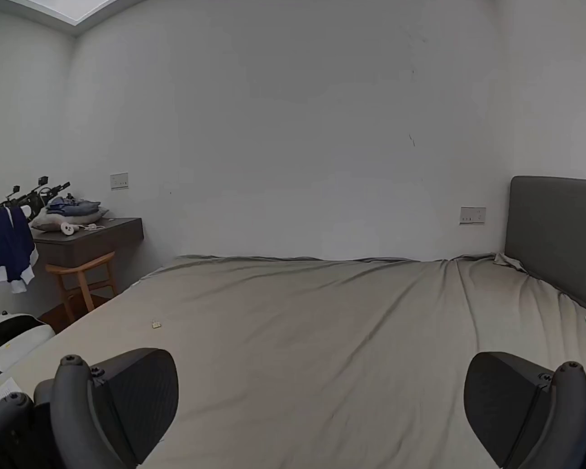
Q: distance from camera to the point at (276, 67)? In centimeters, please. Say it as you would aloud.
A: One hundred eighteen centimetres
Q: Find how much deeper the point at (535, 194) is than the point at (215, 370) in this image. In centimeters, please. Say it as you would aloud.
A: Thirty centimetres
Q: Need to know the nearer one: the point at (350, 433) or the point at (217, 118).
A: The point at (350, 433)
Q: Tell me how far it is between the point at (276, 67) and the point at (523, 175). In centimeters, please. Say it as you would aloud.
A: One hundred forty-seven centimetres
Q: What depth would a depth sensor at the camera report for the point at (523, 175)? In centimeters, please. Say it as you would aloud.
A: Ninety-nine centimetres
Q: Distance from the point at (217, 118) to the point at (215, 370)? In centimeters, please. Say it as you would aloud.
A: One hundred twenty-three centimetres
